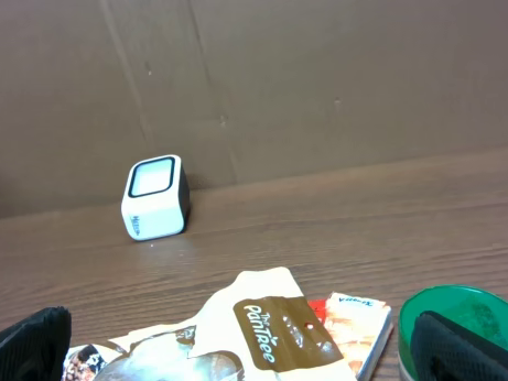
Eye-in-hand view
Robot, how far are your fingertips from the green-lidded jar at (464,303)? About 16.7 centimeters from the green-lidded jar at (464,303).
Left/right offset of the white barcode scanner at (155,196) with respect to the end effector? 12.8 centimeters left, roughly.
For this image, determine the depth of the white barcode scanner at (155,196). Roughly 51.4 centimeters.
